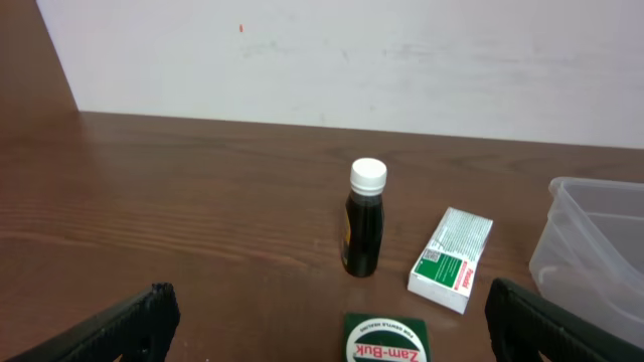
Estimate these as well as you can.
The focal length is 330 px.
(1) As seen by the hand camera, should the hand move up or down to line up on the green Zam-Buk box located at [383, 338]?
Solution: Down
(2) Should the hand be moved left or right to match up with the white cap?
Solution: Right
(3) gripper has to go right for the container located at [587, 262]?
Solution: Yep
(4) Sideways distance, fingertips to the green Zam-Buk box? Measure in cm.
Solution: 4.4 centimeters right
(5) Measured only along the gripper's pointing direction, how far away from the fingertips is the green Zam-Buk box? Measure in cm.
Solution: 9.1 centimeters
